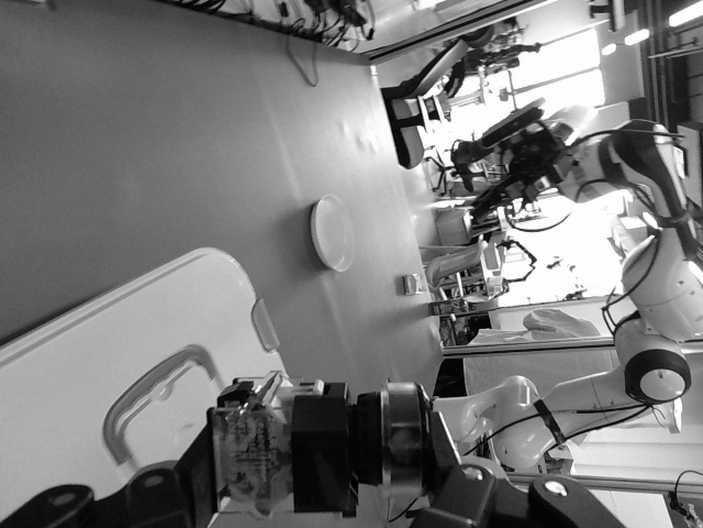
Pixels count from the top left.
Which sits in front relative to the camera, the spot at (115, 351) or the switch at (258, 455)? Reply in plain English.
From the camera's viewpoint, the closer of the spot at (115, 351) and the switch at (258, 455) is the switch at (258, 455).
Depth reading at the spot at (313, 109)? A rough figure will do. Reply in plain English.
The distance between the camera and the spot at (313, 109) comes out to 107 cm.
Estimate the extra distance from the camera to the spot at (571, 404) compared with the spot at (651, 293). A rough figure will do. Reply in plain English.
Depth-wise, the spot at (571, 404) exceeds the spot at (651, 293) by 20 cm.
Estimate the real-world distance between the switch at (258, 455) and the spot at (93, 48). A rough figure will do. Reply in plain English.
A straight line from the switch at (258, 455) to the spot at (93, 48) would be 61 cm long.
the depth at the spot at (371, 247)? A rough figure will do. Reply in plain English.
The z-distance from the camera to the spot at (371, 247) is 128 cm.
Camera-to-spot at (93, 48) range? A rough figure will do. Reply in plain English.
The photo places the spot at (93, 48) at a depth of 54 cm.
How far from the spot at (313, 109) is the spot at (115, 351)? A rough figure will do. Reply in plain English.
As the crow flies, the spot at (115, 351) to the spot at (313, 109) is 87 cm.
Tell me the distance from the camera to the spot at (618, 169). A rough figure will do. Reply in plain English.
Relative to the camera, the spot at (618, 169) sits at a depth of 60 cm.
